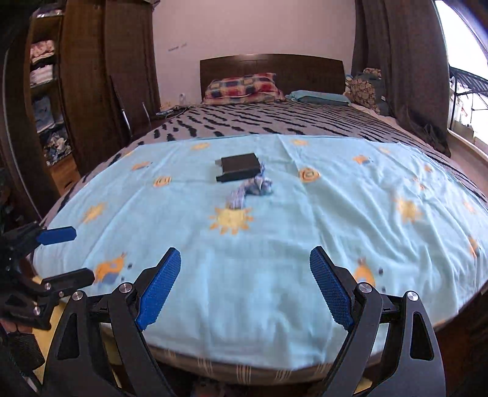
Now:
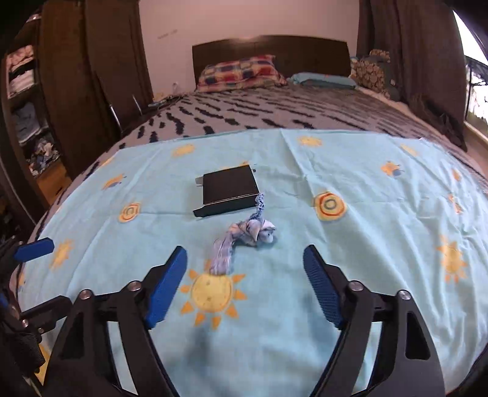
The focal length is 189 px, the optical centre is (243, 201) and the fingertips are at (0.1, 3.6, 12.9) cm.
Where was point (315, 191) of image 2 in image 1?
[300, 168]
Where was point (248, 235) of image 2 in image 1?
[255, 185]
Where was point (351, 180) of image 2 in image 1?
[327, 164]
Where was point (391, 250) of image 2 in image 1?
[353, 198]
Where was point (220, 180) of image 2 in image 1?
[234, 160]
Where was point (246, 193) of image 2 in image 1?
[253, 167]
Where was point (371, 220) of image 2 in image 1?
[339, 184]
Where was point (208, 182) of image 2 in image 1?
[225, 161]
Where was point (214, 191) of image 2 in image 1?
[230, 166]
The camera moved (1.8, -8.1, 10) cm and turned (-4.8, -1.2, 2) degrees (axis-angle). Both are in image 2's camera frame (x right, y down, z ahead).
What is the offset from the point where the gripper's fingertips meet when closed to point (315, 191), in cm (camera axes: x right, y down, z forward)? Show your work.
Same point in image 1: (300, 168)
Lens distortion: small
Corrected for the turn = (300, 168) rotated by (4.8, 1.2, -2) degrees = (304, 149)
Disparity in y = 149 - 191 = -42 px
Pixels from centre = 149 - 201 = -52 px
Depth = (focal length * move down - pixels from centre * move ahead) / disparity = (189 * (-8.1) - (-52) * 10) / (-42) = (-1530.9 - (-520)) / (-42) = -1010.9 / (-42) = 24.1 cm
Right of the camera: about 9.7 cm
Down from the camera: about -1.3 cm
Offset = (right, down, depth) - fingertips = (9.7, -1.3, 24.1) - (0.1, 3.6, 12.9) = (9.6, -4.9, 11.2) cm
Is that point where the fingertips would close? no
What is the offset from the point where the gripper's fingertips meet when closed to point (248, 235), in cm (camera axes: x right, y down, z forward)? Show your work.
Same point in image 1: (255, 185)
Lens distortion: small
Corrected for the turn = (255, 185) rotated by (4.8, 1.2, -2) degrees = (258, 168)
Disparity in y = 168 - 235 = -67 px
Pixels from centre = 168 - 201 = -33 px
Depth = (focal length * move down - pixels from centre * move ahead) / disparity = (189 * (-8.1) - (-33) * 10) / (-67) = (-1530.9 - (-330)) / (-67) = -1200.9 / (-67) = 17.9 cm
Right of the camera = (x - centre x) * depth / focal length = (248 - 243) * 17.9 / 189 = 0.5 cm
Down from the camera = (y - centre y) * depth / focal length = (235 - 201) * 17.9 / 189 = 3.2 cm
Offset = (right, down, depth) - fingertips = (0.5, 3.2, 17.9) - (0.1, 3.6, 12.9) = (0.4, -0.4, 5.0) cm
Is that point where the fingertips would close? no
